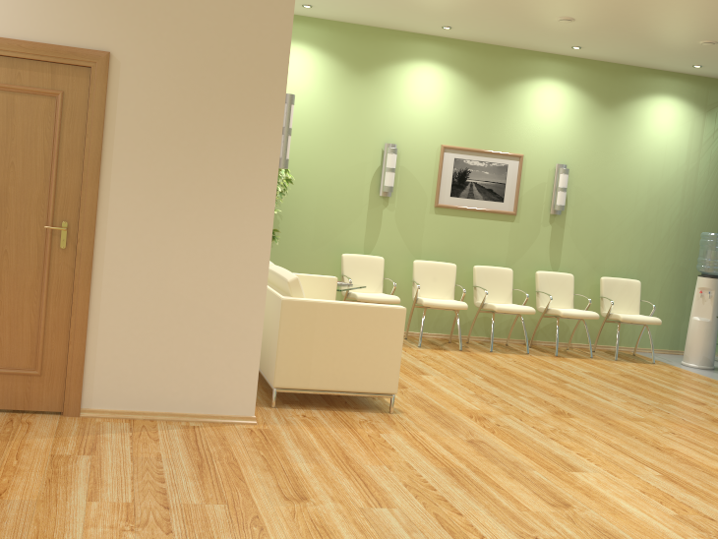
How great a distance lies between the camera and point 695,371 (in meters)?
9.64

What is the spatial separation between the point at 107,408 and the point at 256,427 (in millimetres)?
890

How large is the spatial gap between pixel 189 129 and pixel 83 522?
2.43 m

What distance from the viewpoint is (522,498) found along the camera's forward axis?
450 cm

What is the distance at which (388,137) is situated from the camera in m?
9.63

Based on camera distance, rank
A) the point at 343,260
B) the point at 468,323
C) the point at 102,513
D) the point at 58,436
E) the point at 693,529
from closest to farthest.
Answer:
the point at 102,513 < the point at 693,529 < the point at 58,436 < the point at 343,260 < the point at 468,323

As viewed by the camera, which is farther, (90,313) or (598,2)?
(598,2)

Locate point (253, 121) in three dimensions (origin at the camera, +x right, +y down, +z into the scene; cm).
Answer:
(-63, -88, 516)

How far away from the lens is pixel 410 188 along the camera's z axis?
975 centimetres

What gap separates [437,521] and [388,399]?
2.47 m

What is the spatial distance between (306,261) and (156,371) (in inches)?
176

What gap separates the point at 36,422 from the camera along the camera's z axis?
15.9ft

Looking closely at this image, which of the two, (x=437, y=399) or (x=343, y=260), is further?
(x=343, y=260)

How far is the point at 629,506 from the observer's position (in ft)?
15.0

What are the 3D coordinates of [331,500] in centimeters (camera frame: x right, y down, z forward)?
(-13, 109, 413)

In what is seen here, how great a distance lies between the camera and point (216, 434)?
5.02 meters

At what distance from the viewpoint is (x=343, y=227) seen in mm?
9596

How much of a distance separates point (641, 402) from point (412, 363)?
6.61ft

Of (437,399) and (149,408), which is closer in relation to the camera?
(149,408)

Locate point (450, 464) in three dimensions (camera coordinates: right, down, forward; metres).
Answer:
(0.52, 1.10, 4.95)

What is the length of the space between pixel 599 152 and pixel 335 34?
3398 millimetres

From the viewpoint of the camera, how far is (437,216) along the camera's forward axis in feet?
32.4

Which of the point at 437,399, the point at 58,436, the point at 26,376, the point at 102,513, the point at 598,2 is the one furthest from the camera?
the point at 598,2
